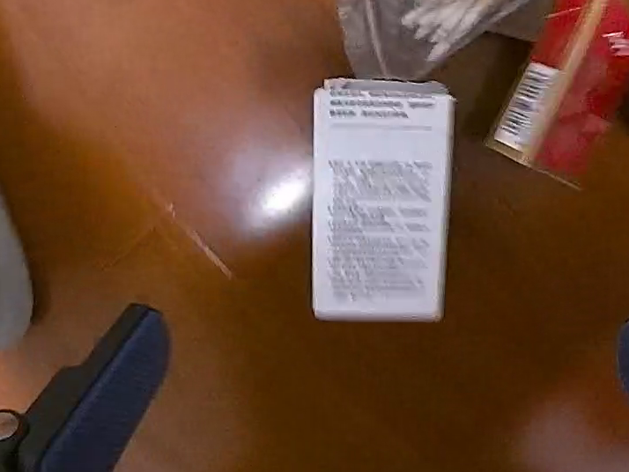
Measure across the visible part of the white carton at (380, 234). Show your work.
Physical size ≈ 9.9 cm
Endpoints: (379, 320), (384, 81)
Apparent size = √((384 - 379)² + (320 - 81)²) = 239 px
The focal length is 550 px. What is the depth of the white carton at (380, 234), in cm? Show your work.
Depth = focal length × physical size / apparent size = 550 × 9.9 / 239 = 22.8 cm
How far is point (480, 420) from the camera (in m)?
0.29
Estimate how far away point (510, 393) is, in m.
0.28
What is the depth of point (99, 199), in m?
0.26
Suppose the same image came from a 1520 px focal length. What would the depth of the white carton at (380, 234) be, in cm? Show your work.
Depth = focal length × physical size / apparent size = 1520 × 9.9 / 239 = 63.0 cm
